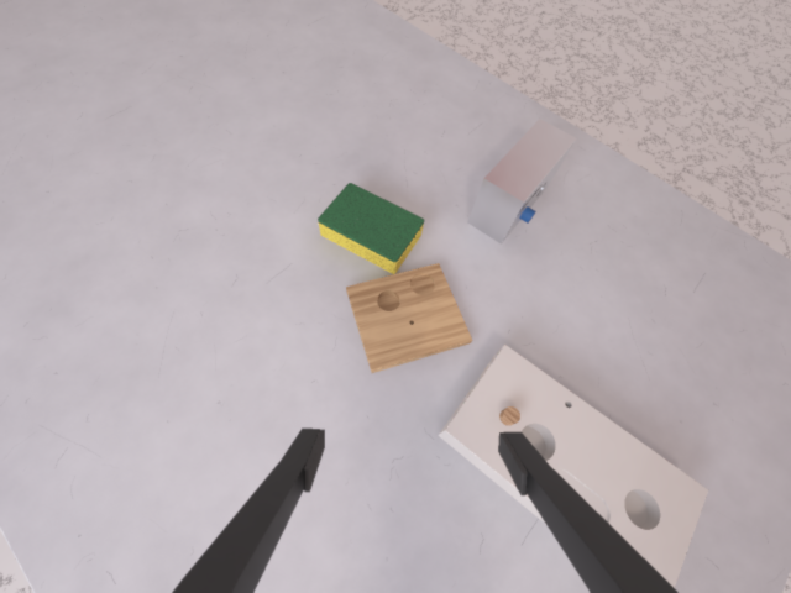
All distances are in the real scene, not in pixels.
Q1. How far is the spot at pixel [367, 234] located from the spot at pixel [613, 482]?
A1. 34 centimetres

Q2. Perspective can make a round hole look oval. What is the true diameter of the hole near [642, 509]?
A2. 3 centimetres

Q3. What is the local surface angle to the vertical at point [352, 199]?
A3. 90°

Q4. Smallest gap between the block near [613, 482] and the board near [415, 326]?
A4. 3 centimetres

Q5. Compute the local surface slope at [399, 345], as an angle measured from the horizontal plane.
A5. 0°

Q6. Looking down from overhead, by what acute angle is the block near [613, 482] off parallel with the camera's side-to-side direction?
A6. 39°

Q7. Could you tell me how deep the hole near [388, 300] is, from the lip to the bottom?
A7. 1 centimetre

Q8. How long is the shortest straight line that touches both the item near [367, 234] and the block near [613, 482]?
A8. 15 centimetres

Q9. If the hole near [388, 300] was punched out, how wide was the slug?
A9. 3 centimetres

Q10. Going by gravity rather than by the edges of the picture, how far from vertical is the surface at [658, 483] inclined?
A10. 90°

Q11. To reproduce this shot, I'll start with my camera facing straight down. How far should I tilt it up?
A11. 27°

